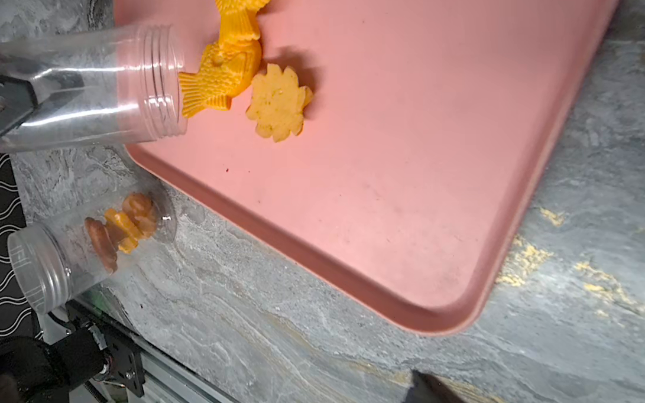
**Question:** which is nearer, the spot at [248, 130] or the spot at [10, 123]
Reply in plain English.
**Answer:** Should be the spot at [10, 123].

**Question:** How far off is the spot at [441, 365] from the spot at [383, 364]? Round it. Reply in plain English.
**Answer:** Estimated: 4 centimeters.

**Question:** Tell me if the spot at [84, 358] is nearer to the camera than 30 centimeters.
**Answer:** No

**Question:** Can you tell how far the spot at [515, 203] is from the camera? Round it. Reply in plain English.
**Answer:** 20 centimeters.

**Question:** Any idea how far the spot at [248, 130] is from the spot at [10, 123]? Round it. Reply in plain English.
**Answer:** Just about 15 centimeters.

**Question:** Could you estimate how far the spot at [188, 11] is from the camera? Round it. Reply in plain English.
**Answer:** Estimated at 26 centimeters.

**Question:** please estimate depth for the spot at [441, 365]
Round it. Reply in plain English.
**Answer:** 25 centimeters, roughly.

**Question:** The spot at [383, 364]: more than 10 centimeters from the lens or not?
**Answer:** Yes

